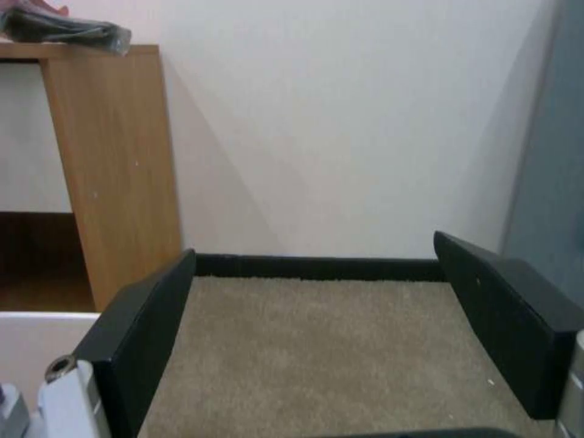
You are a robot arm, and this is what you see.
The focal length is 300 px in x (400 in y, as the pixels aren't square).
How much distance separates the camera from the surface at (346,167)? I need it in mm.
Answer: 727 mm
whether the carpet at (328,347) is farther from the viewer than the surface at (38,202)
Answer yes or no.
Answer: yes
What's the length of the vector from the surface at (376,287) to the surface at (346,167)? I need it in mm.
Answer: 258 mm
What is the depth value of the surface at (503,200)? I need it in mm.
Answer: 745 mm
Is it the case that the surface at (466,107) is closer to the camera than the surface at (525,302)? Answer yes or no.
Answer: no
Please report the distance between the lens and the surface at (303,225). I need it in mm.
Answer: 778 mm
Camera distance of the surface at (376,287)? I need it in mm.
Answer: 792 mm
